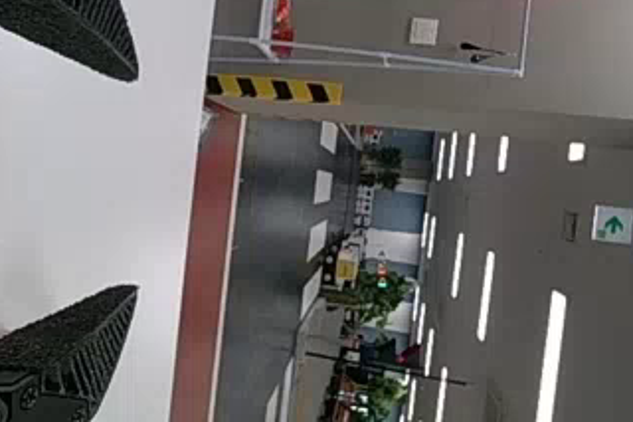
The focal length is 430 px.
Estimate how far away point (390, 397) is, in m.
10.707
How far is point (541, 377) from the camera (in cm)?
400.3
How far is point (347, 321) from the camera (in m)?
10.481
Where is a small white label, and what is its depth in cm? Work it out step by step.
Position in the image: (614, 218)
Edges: (612, 243), (616, 208)
Size in pixels = √((616 - 612)² + (243 - 208)²) = 35 px
Physical size ≈ 23.0 cm
Distance from the camera = focal length · physical size / size in pixels = 430 · 23.0 / 35 = 282.6 cm
